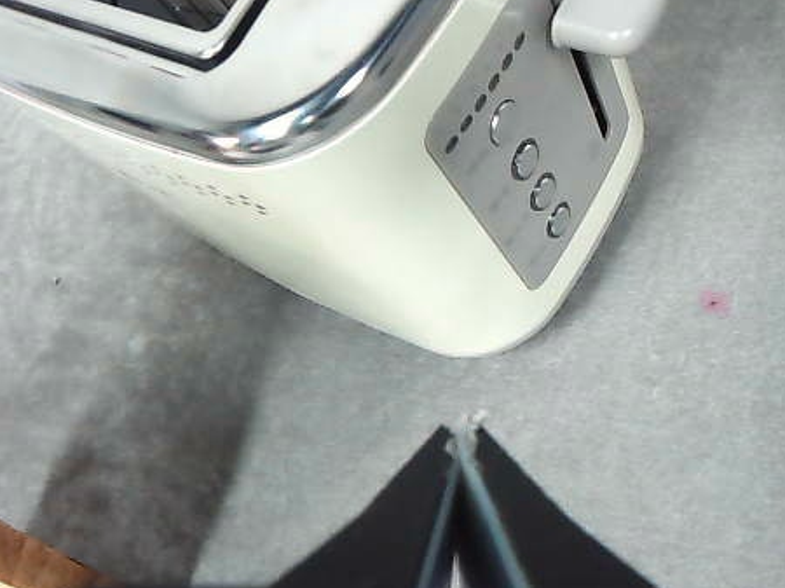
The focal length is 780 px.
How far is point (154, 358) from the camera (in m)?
0.423
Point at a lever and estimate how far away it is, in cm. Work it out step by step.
Location: (609, 13)
Edges: (560, 1), (660, 18)
Size in pixels = sqrt((660 - 560)^2 + (18 - 1)^2) = 101 px
Real size ≈ 3.0 cm
Depth = focal length * real size / size in pixels = 780 * 3.0 / 101 = 23.2 cm
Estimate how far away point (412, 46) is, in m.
0.202
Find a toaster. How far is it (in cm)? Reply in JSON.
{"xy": [361, 74], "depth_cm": 19.7}
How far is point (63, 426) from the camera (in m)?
0.426
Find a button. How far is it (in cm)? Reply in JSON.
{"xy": [524, 161], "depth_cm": 25.8}
